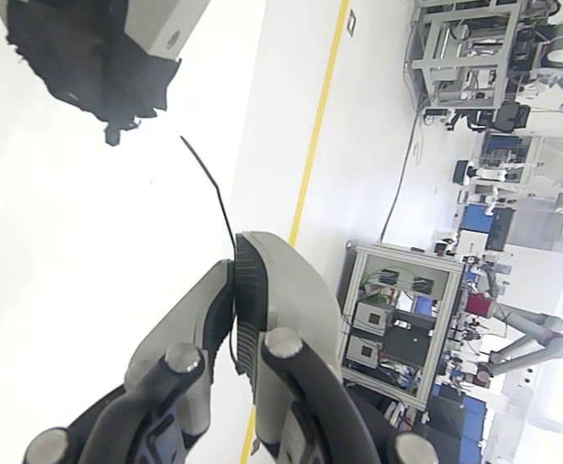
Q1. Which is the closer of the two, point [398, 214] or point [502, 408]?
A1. That's point [398, 214].

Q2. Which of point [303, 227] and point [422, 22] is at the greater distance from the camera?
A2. Point [422, 22], I'd say.

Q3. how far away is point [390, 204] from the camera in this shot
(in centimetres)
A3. Somewhere near 425cm.

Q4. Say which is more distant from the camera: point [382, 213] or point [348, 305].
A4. I think point [382, 213].

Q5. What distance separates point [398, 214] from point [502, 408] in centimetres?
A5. Looks like 323cm.

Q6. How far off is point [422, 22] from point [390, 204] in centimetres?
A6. Best guess: 172cm.

